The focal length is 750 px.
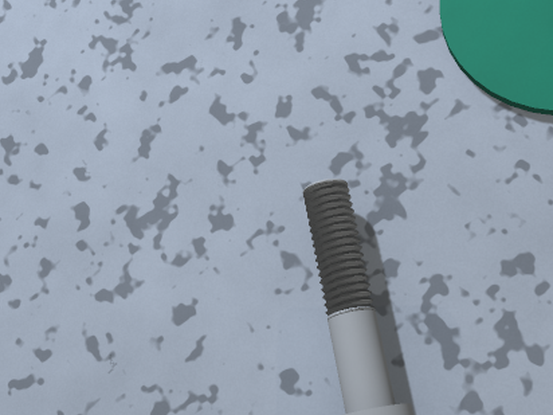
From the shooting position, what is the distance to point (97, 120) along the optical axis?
0.299 m

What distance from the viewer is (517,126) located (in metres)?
0.254

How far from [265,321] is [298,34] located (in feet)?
0.360

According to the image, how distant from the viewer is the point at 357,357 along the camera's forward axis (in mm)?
224

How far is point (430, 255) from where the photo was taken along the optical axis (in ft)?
0.814

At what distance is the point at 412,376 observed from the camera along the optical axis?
0.238m

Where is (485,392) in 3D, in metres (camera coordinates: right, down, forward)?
(0.065, 0.058, 0.231)

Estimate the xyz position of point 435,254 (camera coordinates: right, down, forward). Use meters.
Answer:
(0.053, 0.016, 0.248)

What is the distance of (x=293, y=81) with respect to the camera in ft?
0.923

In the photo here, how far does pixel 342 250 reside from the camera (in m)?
0.238

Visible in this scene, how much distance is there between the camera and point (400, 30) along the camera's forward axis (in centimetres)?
27.6

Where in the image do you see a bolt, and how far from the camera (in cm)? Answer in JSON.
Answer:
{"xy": [355, 332], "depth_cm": 22.7}
